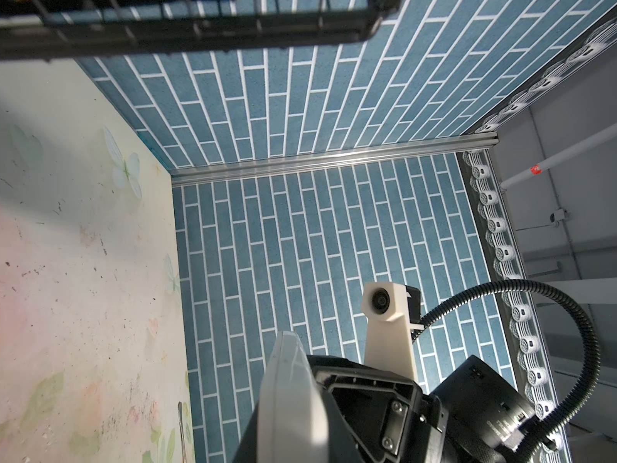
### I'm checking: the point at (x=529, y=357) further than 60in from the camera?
No.

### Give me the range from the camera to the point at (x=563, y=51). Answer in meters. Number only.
0.562

